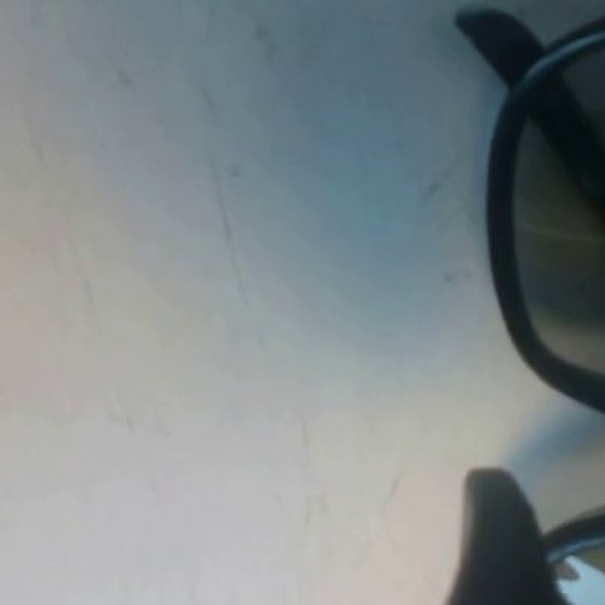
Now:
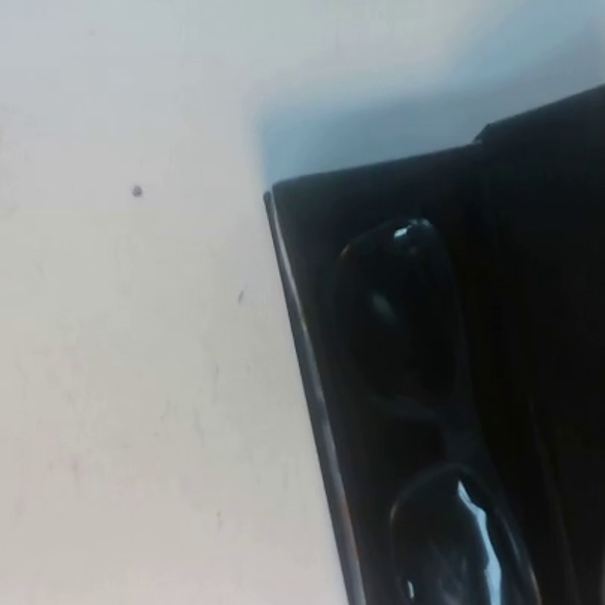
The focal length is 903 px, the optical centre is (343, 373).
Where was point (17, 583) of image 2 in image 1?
out of view
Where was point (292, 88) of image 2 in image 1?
out of view
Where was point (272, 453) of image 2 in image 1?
out of view
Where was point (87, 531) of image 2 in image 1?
out of view
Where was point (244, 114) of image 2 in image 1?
out of view
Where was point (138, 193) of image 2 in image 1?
out of view
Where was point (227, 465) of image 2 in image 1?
out of view
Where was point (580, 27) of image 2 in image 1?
out of view
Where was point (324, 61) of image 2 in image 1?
out of view
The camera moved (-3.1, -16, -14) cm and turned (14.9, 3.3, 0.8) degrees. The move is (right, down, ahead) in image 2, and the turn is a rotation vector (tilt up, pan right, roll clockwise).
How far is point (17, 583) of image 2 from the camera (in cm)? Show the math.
In image 1: out of view, so can't triangulate
Depth ≈ 28.8 cm
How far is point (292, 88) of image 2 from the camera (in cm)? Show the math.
In image 1: out of view, so can't triangulate
Depth ≈ 29.6 cm
